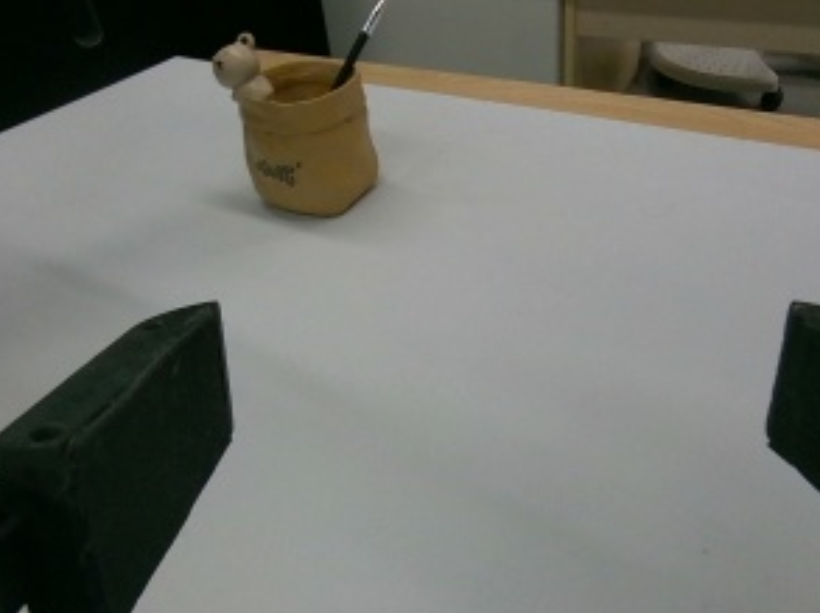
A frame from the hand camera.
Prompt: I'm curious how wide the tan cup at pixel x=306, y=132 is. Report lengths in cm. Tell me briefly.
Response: Edge to edge, the tan cup at pixel x=306, y=132 spans 7.6 cm.

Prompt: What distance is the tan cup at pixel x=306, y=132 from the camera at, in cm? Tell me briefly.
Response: The tan cup at pixel x=306, y=132 lies at roughly 35.1 cm from the camera.

